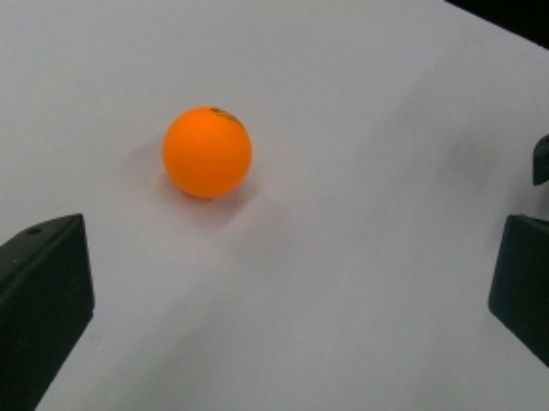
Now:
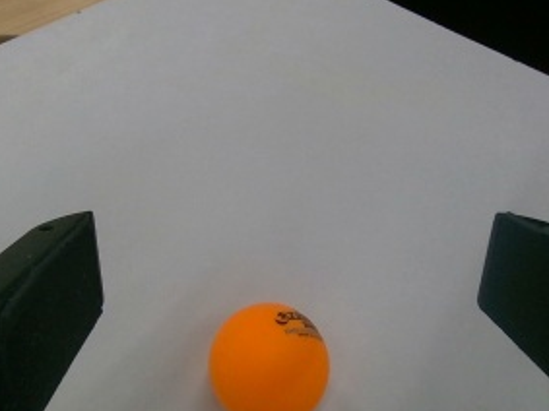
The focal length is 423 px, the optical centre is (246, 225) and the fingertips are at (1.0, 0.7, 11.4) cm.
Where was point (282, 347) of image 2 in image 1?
[213, 124]
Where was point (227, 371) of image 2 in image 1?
[176, 151]
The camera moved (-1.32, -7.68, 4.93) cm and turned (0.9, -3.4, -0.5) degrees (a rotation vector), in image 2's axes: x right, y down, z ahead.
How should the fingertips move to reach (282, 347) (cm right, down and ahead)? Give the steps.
In image 1: (213, 124)
Lens distortion: small
Without the rotation = (213, 124) rotated by (-0.9, 3.4, 0.5) degrees = (239, 131)
Shift in y = 131 - 347 = -216 px
Pixels from centre = 131 - 225 = -94 px
Depth = (focal length * move down - pixels from centre * move ahead) / shift = (423 * (-7.68) - (-94) * 4.93) / (-216) = (-3248.64 - (-463.42)) / (-216) = -2785.22 / (-216) = 12.9 cm
Right of the camera = (x - centre x) * depth / focal length = (282 - 246) * 12.9 / 423 = 1.1 cm
Down from the camera = (y - centre y) * depth / focal length = (347 - 225) * 12.9 / 423 = 3.7 cm
Offset = (right, down, depth) - fingertips = (1.1, 3.7, 12.9) - (1.0, 0.7, 11.4) = (0.1, 3.0, 1.5) cm
Would closing now pinch that exact spot? no
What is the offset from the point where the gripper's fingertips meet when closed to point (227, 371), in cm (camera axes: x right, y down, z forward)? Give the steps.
In image 1: (176, 151)
Lens distortion: small
Without the rotation = (176, 151) rotated by (-0.9, 3.4, 0.5) degrees = (202, 158)
Shift in y = 158 - 371 = -213 px
Pixels from centre = 158 - 225 = -67 px
Depth = (focal length * move down - pixels from centre * move ahead) / shift = (423 * (-7.68) - (-67) * 4.93) / (-213) = (-3248.64 - (-330.31)) / (-213) = -2918.33 / (-213) = 13.7 cm
Right of the camera = (x - centre x) * depth / focal length = (227 - 246) * 13.7 / 423 = -0.6 cm
Down from the camera = (y - centre y) * depth / focal length = (371 - 225) * 13.7 / 423 = 4.7 cm
Offset = (right, down, depth) - fingertips = (-0.6, 4.7, 13.7) - (1.0, 0.7, 11.4) = (-1.6, 4.0, 2.3) cm
Would closing now pinch that exact spot? no
